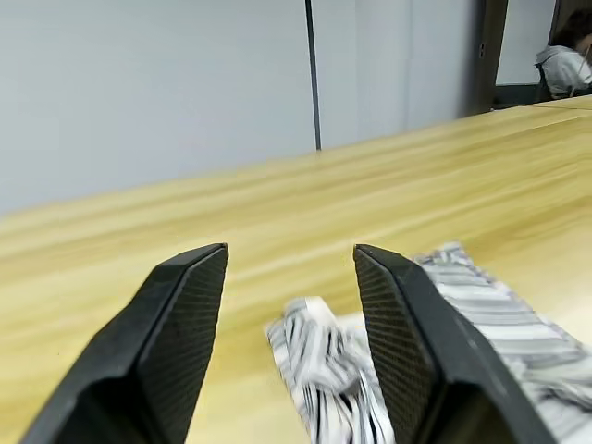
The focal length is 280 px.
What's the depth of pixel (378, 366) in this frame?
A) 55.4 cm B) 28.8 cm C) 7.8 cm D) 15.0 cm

C

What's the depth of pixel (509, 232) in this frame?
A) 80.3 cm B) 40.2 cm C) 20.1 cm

B

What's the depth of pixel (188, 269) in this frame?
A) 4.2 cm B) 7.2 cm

B

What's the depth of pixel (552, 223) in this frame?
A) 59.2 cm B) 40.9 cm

B

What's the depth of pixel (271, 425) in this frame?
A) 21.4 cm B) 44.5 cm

A

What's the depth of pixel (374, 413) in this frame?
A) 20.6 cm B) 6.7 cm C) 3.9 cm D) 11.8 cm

A

